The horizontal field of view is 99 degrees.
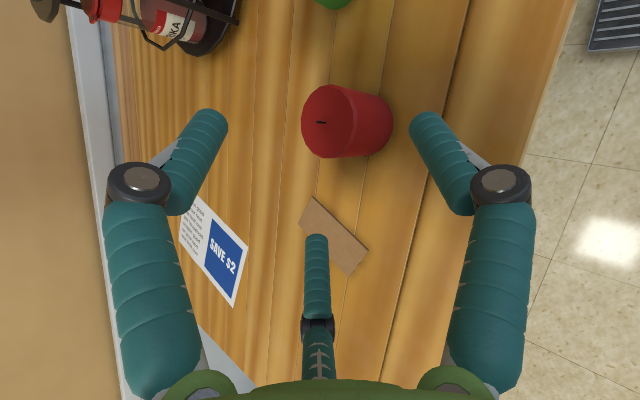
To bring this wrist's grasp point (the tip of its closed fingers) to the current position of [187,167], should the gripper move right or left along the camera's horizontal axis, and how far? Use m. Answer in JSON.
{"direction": "left", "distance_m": 0.039}

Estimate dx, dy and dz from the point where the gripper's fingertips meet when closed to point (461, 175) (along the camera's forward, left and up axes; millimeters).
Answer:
(-47, -43, -3)

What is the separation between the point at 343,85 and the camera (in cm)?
21.3

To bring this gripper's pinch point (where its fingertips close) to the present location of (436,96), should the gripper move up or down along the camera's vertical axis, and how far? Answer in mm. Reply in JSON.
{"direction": "up", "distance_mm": 54}

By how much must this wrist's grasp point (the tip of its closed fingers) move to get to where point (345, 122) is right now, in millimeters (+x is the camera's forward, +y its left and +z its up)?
(29, -15, 34)

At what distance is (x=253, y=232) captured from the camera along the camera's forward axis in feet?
1.05

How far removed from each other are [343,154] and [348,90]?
0.04 m

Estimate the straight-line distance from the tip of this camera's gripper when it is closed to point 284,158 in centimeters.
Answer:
14.4

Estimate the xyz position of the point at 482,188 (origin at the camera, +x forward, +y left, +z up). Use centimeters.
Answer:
(7.4, -4.4, 0.3)

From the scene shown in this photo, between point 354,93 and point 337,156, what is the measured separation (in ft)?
0.12

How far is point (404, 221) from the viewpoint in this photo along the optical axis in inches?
7.86

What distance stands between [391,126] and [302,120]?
0.201ft

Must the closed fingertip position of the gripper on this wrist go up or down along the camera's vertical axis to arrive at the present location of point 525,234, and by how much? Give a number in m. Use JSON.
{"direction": "down", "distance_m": 0.018}

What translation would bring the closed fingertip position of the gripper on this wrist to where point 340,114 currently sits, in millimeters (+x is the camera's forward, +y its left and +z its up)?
(31, -13, 39)

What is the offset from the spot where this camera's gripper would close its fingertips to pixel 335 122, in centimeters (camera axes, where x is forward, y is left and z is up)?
(3.4, -1.0, 3.6)

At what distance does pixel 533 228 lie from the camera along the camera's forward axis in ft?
0.22

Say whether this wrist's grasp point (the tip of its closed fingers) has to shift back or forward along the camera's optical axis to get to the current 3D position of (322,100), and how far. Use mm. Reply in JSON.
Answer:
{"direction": "forward", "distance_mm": 37}

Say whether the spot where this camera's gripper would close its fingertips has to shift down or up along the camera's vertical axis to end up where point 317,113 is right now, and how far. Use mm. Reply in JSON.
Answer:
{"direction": "up", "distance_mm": 43}

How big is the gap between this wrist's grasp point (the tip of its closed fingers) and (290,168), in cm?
13.9

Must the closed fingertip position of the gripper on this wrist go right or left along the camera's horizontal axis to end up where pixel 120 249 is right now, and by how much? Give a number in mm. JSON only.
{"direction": "left", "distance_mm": 43}
